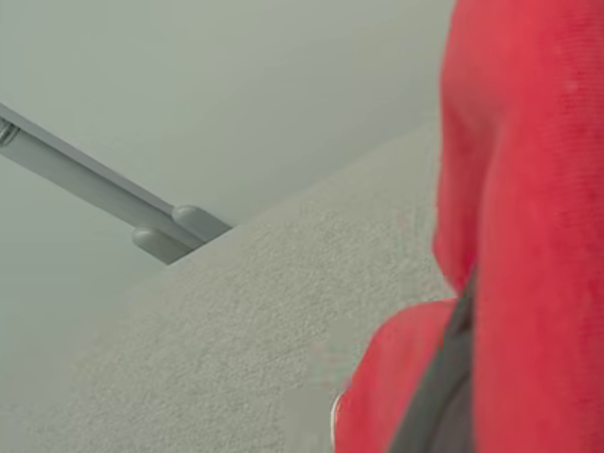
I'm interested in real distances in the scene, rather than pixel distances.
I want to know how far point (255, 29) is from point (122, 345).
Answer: about 36.4 centimetres
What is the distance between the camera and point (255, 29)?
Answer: about 69.2 centimetres
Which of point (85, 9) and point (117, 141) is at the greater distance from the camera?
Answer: point (117, 141)
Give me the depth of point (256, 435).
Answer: about 30.1 centimetres
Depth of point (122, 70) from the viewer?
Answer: about 76.7 centimetres
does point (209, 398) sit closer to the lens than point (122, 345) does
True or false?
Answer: true
